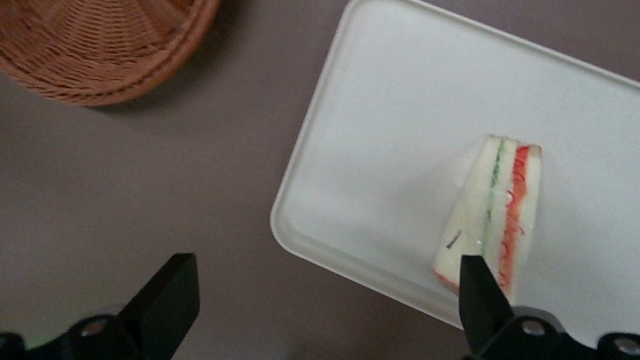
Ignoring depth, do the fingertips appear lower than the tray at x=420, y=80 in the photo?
yes
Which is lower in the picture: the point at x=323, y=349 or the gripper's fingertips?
the point at x=323, y=349
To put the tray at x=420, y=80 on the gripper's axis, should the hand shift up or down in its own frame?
up
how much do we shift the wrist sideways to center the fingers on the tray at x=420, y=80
right 6.3cm
